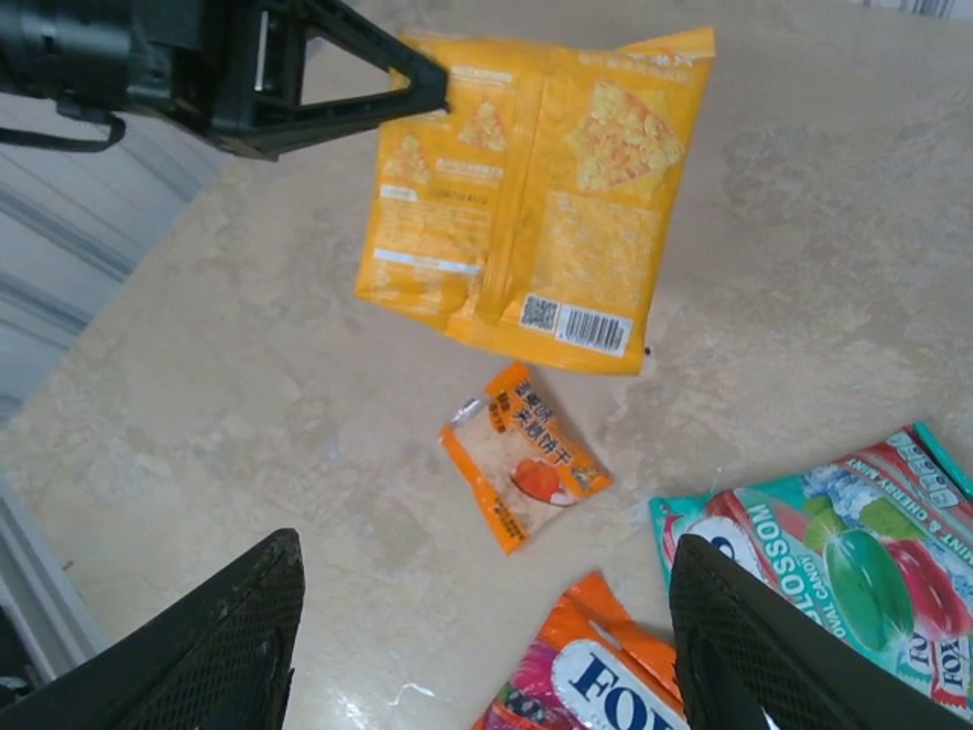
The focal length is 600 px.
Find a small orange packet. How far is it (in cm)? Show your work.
Pixel: (525, 470)
Opposite edges: (478, 397), (557, 514)
Span in pixels = sqrt((557 - 478)^2 + (514 - 397)^2) = 141 px
Real span: about 9.2 cm
Depth = focal length * real span / span in pixels = 600 * 9.2 / 141 = 39.1 cm
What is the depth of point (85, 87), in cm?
21.9
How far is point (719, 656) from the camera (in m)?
0.08
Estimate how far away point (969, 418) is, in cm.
31.5
